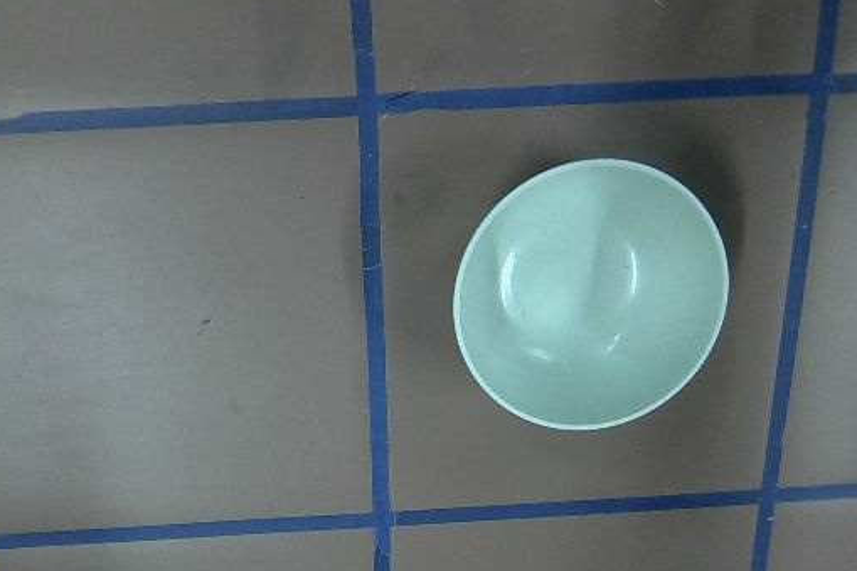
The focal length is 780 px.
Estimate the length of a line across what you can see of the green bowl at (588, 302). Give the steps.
Real size: about 13.3 cm
Edge pixels: (490, 394), (690, 194)
Size in the image = sqrt((690 - 490)^2 + (394 - 194)^2) = 283 px
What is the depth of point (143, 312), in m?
0.43
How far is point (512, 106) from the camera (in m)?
0.40
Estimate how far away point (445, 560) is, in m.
0.48
